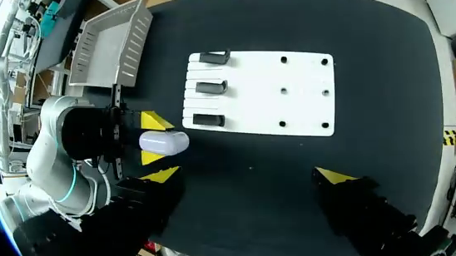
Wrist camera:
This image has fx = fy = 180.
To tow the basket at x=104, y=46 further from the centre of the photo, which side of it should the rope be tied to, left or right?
left
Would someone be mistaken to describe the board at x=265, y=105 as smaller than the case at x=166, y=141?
yes
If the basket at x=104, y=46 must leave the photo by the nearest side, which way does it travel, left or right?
left
